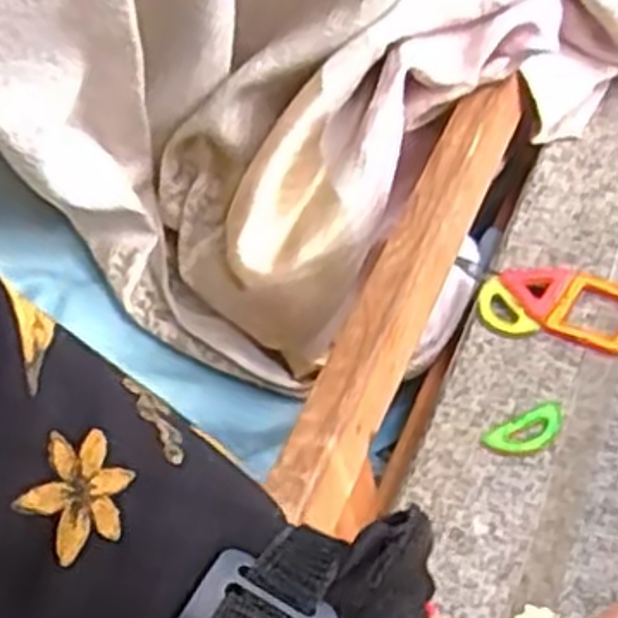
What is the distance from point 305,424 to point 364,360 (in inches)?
2.05

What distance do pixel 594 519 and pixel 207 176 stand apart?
0.366 metres

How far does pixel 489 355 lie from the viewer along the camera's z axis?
0.684m

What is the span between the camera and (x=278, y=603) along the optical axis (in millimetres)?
275

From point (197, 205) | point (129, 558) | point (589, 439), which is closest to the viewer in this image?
point (129, 558)

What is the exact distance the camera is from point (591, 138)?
82.2cm

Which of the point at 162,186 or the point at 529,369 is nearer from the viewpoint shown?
the point at 529,369

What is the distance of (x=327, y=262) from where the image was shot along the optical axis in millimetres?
685

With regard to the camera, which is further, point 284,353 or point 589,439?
point 284,353

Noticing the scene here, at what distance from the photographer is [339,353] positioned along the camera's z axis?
572mm

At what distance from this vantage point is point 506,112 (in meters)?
0.720

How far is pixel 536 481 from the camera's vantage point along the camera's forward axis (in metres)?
0.611

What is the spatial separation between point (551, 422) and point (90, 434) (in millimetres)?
416

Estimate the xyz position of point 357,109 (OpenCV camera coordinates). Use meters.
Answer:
(0.032, -0.123, 0.691)

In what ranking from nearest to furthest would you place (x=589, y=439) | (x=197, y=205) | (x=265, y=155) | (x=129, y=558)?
(x=129, y=558), (x=589, y=439), (x=265, y=155), (x=197, y=205)

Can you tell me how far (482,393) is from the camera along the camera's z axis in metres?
0.664

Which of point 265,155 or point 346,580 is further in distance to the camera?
point 265,155

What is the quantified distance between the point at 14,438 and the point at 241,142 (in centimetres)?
49.4

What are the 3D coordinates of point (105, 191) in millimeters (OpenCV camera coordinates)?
(-136, -77, 767)

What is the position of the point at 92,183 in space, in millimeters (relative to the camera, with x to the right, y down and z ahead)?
(-142, -81, 756)

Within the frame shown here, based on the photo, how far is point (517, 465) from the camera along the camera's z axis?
24.40 inches

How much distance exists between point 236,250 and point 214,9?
5.50 inches

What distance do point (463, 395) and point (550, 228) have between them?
0.538 ft
